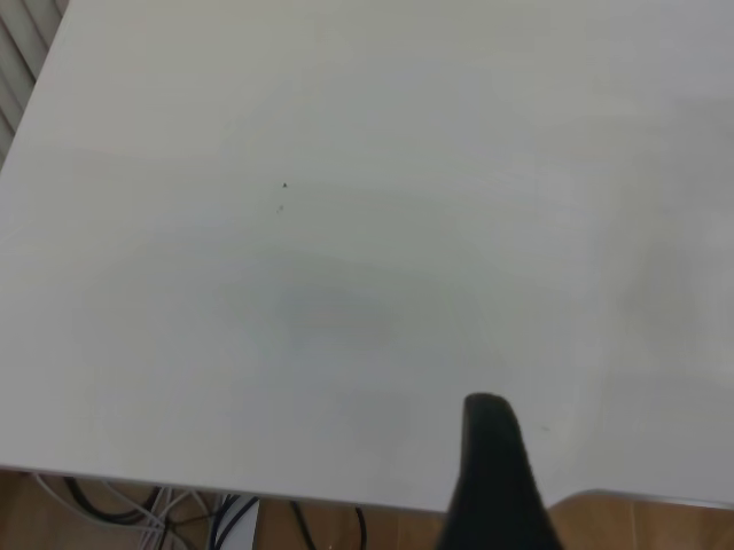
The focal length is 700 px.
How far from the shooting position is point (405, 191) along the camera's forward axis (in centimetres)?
55.4

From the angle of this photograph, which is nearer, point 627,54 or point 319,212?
point 319,212

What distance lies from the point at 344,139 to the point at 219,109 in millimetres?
107

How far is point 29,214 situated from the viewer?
539mm

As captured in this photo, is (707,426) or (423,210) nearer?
(707,426)

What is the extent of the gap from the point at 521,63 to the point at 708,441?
34.1cm

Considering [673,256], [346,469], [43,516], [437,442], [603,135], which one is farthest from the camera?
[43,516]

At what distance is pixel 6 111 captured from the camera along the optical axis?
0.602m

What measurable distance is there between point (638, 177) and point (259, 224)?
302 mm

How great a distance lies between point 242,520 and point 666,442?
856 mm

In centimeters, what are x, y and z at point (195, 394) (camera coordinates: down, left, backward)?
(7.6, 12.2, -48.1)

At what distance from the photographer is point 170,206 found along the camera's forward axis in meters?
0.544

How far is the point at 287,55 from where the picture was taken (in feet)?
2.001

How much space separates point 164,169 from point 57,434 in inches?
8.49

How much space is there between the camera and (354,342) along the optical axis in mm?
500

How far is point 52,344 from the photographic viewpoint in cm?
49.5

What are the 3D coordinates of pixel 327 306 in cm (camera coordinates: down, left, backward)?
(1.7, 3.5, -51.1)

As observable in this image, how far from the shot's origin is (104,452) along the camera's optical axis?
1.522ft

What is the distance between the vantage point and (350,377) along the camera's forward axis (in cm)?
48.8

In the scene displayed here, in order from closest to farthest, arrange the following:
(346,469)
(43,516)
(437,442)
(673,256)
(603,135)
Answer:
(437,442) → (346,469) → (673,256) → (603,135) → (43,516)

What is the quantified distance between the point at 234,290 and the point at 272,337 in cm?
4.7

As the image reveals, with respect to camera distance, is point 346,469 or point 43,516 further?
point 43,516

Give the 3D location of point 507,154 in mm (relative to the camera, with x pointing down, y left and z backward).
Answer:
(-105, -107, -571)
